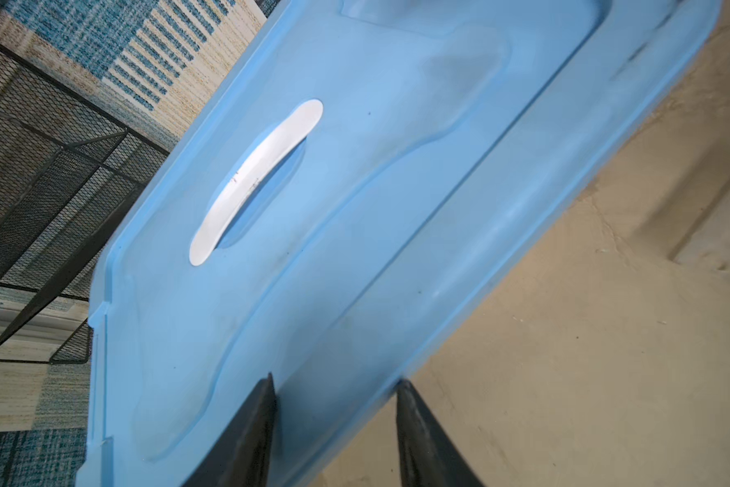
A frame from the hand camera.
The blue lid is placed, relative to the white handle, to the right in this shot.
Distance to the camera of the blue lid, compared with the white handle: closer.
